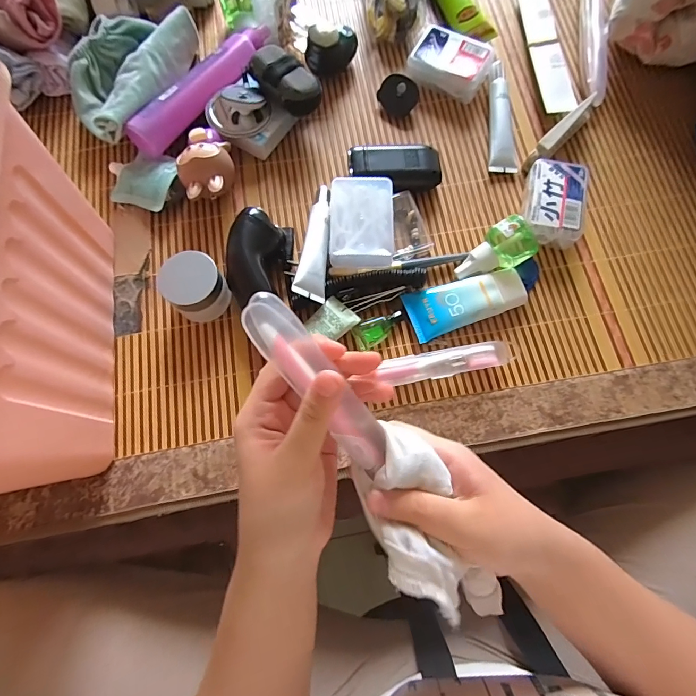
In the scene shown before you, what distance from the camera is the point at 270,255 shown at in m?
0.37

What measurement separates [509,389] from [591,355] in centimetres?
8.8

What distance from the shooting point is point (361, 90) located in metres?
0.46

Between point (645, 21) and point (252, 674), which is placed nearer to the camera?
point (252, 674)

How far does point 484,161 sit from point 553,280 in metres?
0.15

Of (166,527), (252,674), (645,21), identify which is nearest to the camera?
(252,674)

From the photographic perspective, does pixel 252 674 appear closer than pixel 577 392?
Yes

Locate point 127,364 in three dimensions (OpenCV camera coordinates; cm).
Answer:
(-20.8, 1.5, 36.9)

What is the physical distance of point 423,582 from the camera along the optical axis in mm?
209

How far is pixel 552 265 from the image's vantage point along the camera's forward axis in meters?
0.40

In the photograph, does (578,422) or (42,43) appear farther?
(42,43)

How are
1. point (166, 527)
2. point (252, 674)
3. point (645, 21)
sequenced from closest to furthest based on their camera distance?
1. point (252, 674)
2. point (166, 527)
3. point (645, 21)

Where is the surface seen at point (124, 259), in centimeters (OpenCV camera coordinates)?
(-22.9, -9.1, 39.9)

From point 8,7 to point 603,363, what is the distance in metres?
0.68

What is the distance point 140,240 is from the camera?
16.00 inches

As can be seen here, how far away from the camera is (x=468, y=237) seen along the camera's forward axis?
41.5 centimetres

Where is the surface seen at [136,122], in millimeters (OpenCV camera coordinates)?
(-212, -226, 390)

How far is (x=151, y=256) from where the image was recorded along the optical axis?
39.7 cm

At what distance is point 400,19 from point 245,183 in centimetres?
26.4

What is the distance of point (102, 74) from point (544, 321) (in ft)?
1.75

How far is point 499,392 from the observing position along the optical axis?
1.189 feet

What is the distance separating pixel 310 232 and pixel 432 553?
293mm

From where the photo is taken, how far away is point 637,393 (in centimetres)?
35.8
